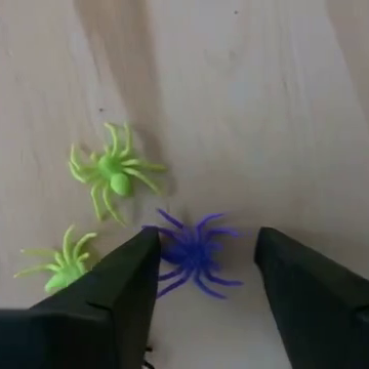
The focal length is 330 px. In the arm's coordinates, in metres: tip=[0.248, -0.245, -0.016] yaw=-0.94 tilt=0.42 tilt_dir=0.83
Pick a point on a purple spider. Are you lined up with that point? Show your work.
Purple spider: pixel (193, 251)
Where the gripper would land: (215, 245)
Error right in the image: about -0.007 m
Error up in the image: about -0.001 m
Image right, in the arm's axes = (cos(yaw), sin(yaw)) = (cos(-0.94), sin(-0.94)) = (0.590, -0.808)
Image up, in the arm's axes = (-sin(yaw), cos(yaw)) = (0.808, 0.590)
Move = error right * image right + error up * image up = -0.007 * (0.590, -0.808) + (-0.001) * (0.808, 0.590) = (-0.005, 0.005) m
Goal = tip + move = (0.248, -0.245) + (-0.005, 0.005) = (0.243, -0.240) m
Distance to move = sqrt((-0.005)^2 + 0.005^2) = 0.007 m
Lined up (within 0.02 m)? 0.007 < 0.02, so yes
